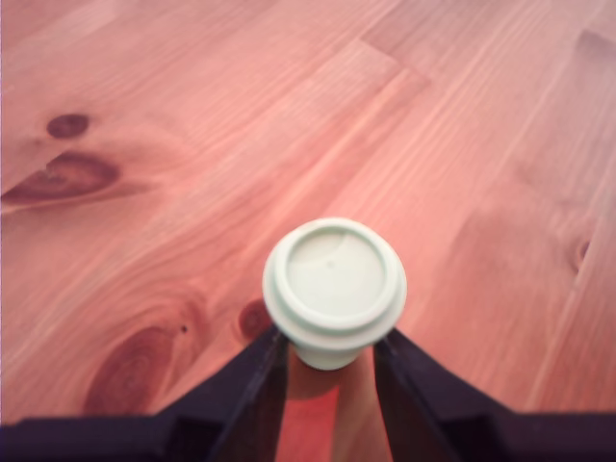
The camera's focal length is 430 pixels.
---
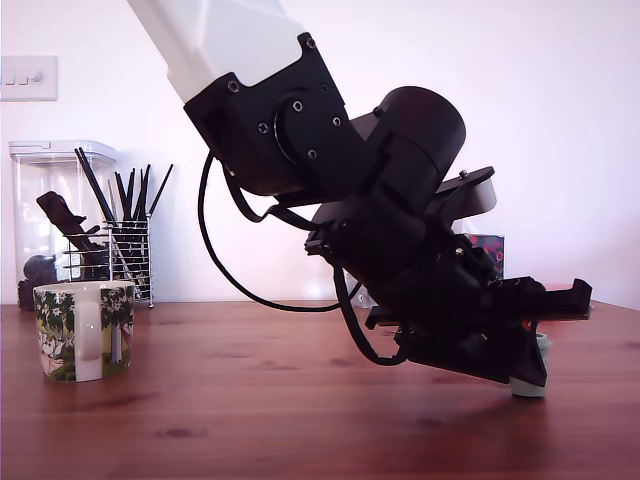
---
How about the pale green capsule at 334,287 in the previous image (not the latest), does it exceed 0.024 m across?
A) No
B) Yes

B)

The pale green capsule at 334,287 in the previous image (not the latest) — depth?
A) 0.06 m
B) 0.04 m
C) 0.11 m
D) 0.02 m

C)

